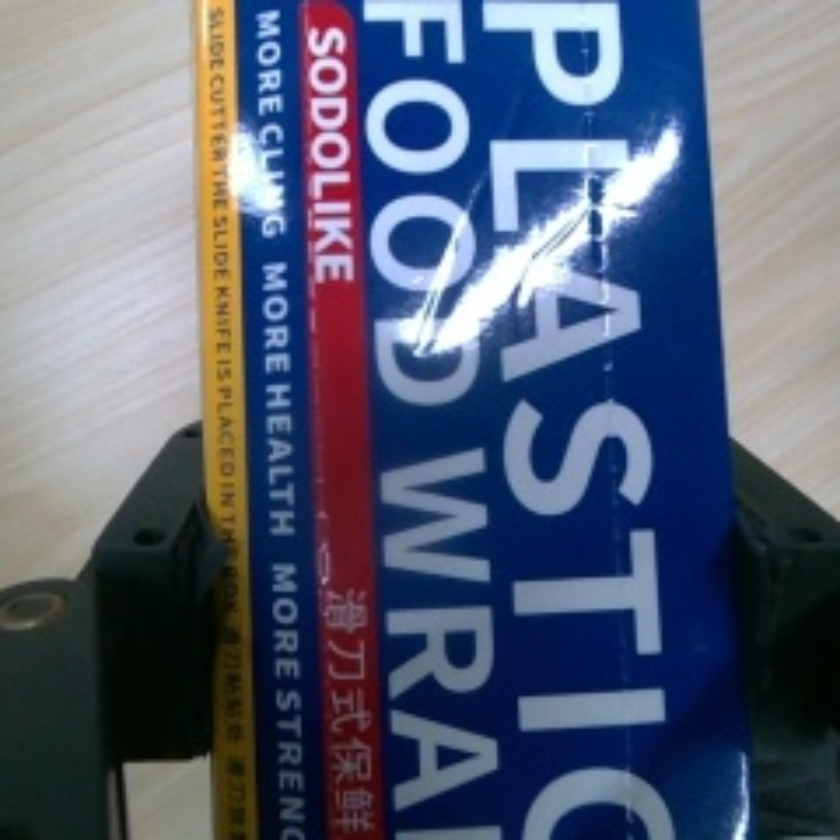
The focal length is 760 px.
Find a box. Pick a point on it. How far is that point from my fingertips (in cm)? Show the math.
Where the fingertips would meet: at (436, 470), depth ≈ 11.4 cm
Box: at (467, 393), depth ≈ 8.0 cm
Forward = object depth − fingertip depth = 8.0 − 11.4 = -3.4 cm
Right of the fingertips ≈ 0.1 cm
Down from the fingertips ≈ -1.0 cm
Total distance = √(forward² + right² + down²) = √((-3.4)² + 0.1² + (-1.0)²) = 3.5 cm
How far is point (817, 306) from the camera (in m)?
0.345
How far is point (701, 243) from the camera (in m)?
0.082
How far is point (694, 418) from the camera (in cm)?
8.1
